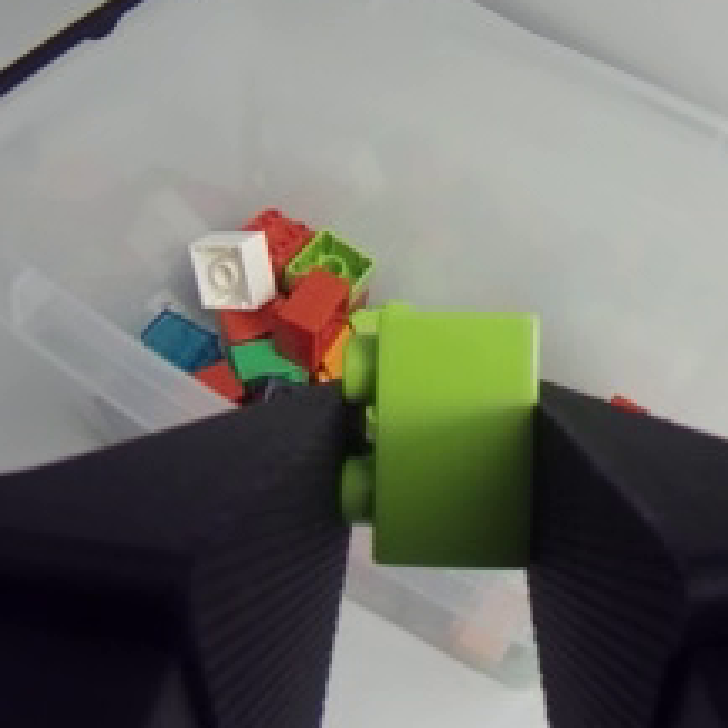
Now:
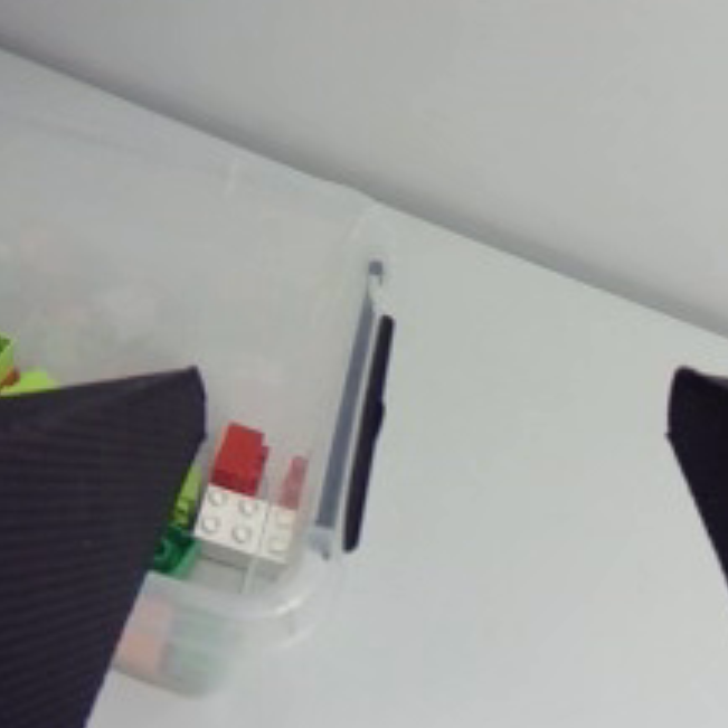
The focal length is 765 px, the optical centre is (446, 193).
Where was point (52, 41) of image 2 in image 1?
out of view
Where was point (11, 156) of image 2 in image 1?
[443, 66]
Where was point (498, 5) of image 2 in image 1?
out of view
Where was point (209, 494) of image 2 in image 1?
hidden
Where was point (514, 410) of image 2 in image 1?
out of view
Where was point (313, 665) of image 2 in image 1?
hidden
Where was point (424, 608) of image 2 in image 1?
out of view
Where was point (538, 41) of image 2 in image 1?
out of view
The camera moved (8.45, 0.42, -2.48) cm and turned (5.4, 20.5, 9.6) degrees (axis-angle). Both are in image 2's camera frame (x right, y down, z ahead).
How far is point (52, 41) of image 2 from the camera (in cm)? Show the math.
In image 1: out of view, so can't triangulate
Depth by eye ~ 64.4 cm
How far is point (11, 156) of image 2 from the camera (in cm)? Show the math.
In image 1: (443, 66)
Lens distortion: too large to triangulate
Depth by eye ~ 30.5 cm
